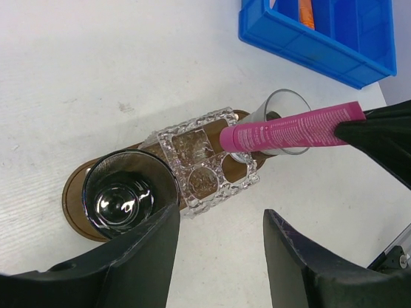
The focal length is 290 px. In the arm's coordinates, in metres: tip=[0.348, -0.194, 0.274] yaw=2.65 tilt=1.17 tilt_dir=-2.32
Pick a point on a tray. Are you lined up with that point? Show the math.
Tray: at (72, 197)
Where the gripper would land if lowered vertically: (122, 229)
Error right in the image ≈ -0.061 m
Error up in the image ≈ 0.033 m
Image right, in the arm's axes = (cos(yaw), sin(yaw)) = (cos(2.65), sin(2.65)) = (-0.882, 0.472)
Image up, in the arm's axes = (-sin(yaw), cos(yaw)) = (-0.472, -0.882)
Move = error right × image right + error up × image up = -0.061 × (-0.882, 0.472) + 0.033 × (-0.472, -0.882) = (0.038, -0.058) m
New position = tip + move = (0.348, -0.194) + (0.038, -0.058) = (0.386, -0.252) m
Distance to move = √(0.038² + (-0.058)²) = 0.069 m
Lined up (within 0.02 m)? 0.069 ≥ 0.02, so no
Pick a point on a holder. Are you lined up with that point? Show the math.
Holder: at (206, 158)
Where the gripper would land if lowered vertically: (122, 229)
Error right in the image ≈ 0.064 m
Error up in the image ≈ 0.076 m
Image right, in the arm's axes = (cos(yaw), sin(yaw)) = (cos(2.65), sin(2.65)) = (-0.882, 0.472)
Image up, in the arm's axes = (-sin(yaw), cos(yaw)) = (-0.472, -0.882)
Move = error right × image right + error up × image up = 0.064 × (-0.882, 0.472) + 0.076 × (-0.472, -0.882) = (-0.092, -0.037) m
New position = tip + move = (0.348, -0.194) + (-0.092, -0.037) = (0.256, -0.231) m
Distance to move = √((-0.092)² + (-0.037)²) = 0.099 m
Lined up (within 0.02 m)? 0.099 ≥ 0.02, so no
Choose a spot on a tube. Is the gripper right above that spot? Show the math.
Tube: at (290, 127)
Where the gripper would land if lowered vertically: (122, 229)
Error right in the image ≈ 0.088 m
Error up in the image ≈ 0.080 m
Image right, in the arm's axes = (cos(yaw), sin(yaw)) = (cos(2.65), sin(2.65)) = (-0.882, 0.472)
Image up, in the arm's axes = (-sin(yaw), cos(yaw)) = (-0.472, -0.882)
Move = error right × image right + error up × image up = 0.088 × (-0.882, 0.472) + 0.080 × (-0.472, -0.882) = (-0.115, -0.029) m
New position = tip + move = (0.348, -0.194) + (-0.115, -0.029) = (0.233, -0.223) m
Distance to move = √((-0.115)² + (-0.029)²) = 0.119 m
Lined up (within 0.02 m)? 0.119 ≥ 0.02, so no
